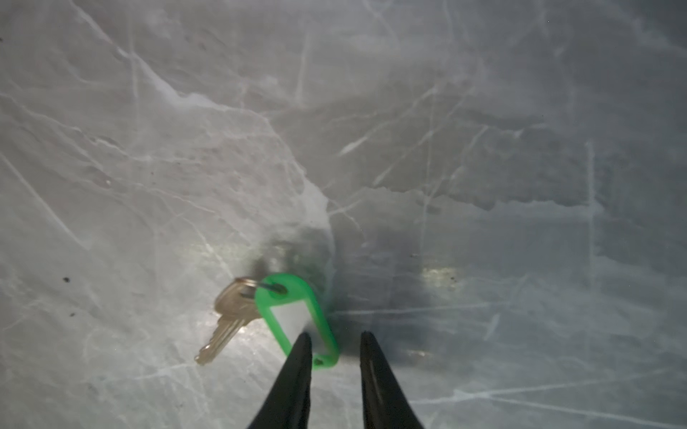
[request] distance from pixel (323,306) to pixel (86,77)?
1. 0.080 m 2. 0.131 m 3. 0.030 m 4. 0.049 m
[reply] 2
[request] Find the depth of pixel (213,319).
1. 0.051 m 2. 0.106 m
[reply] 2
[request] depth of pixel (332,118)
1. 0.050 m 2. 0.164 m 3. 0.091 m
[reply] 3
